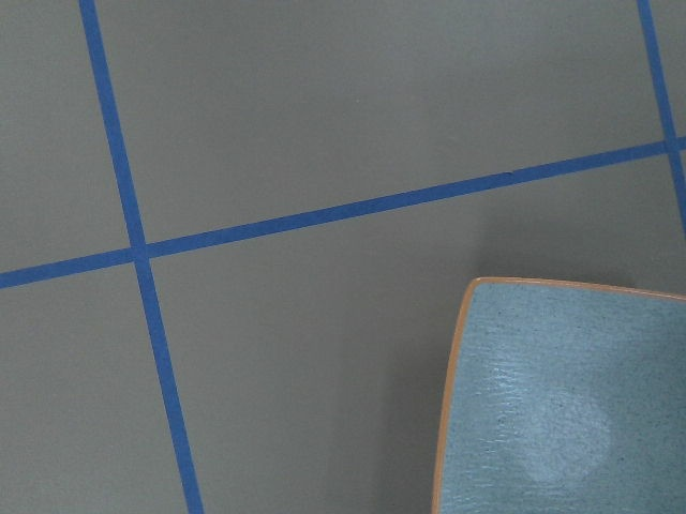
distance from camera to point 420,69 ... 36.0 cm
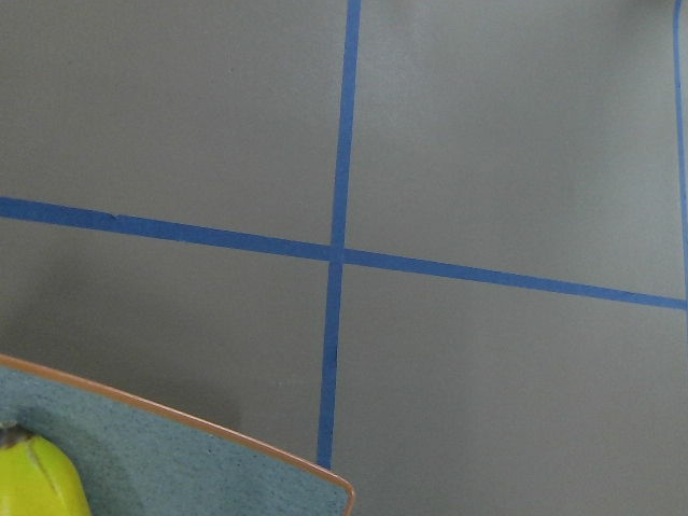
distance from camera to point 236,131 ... 30.4 cm
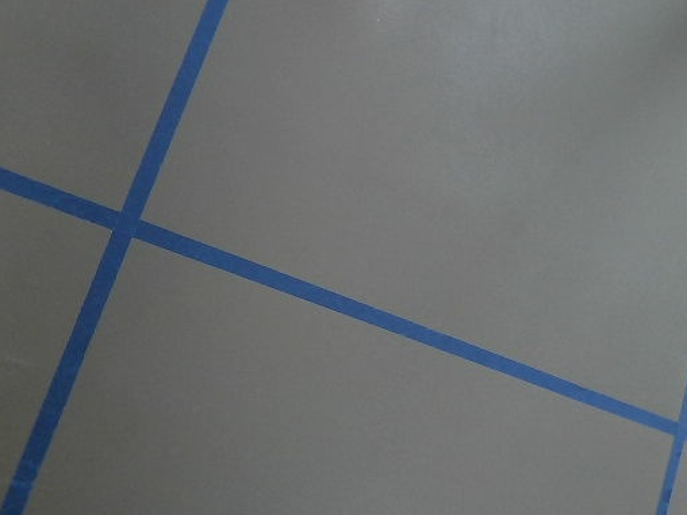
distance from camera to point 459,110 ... 39.7 cm
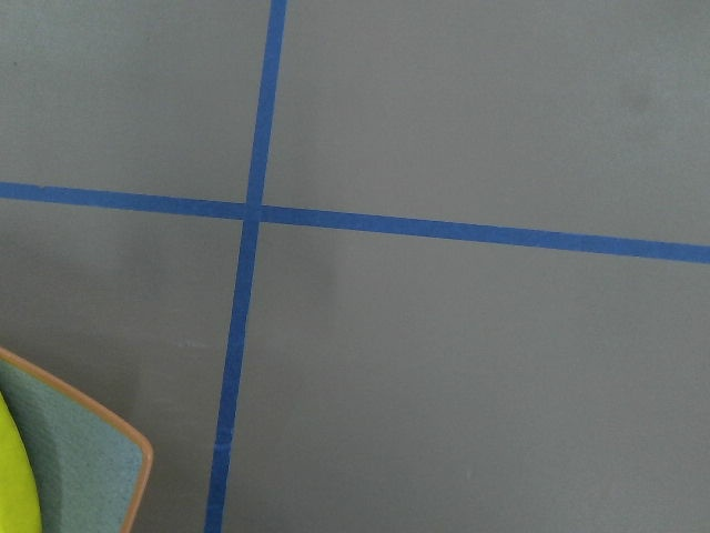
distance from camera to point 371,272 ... 30.4 cm
